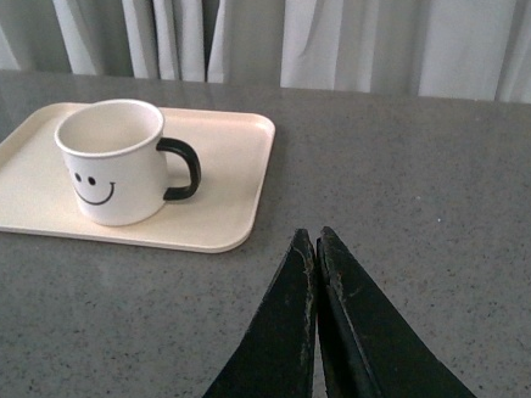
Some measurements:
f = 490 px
Operator: If you ran np.flipud on the photo, which side would the mug appear on, right or left?
Robot: left
Operator: Say someone nudges the mug straight away from the middle of the picture. Would it slide right or left?
Robot: left
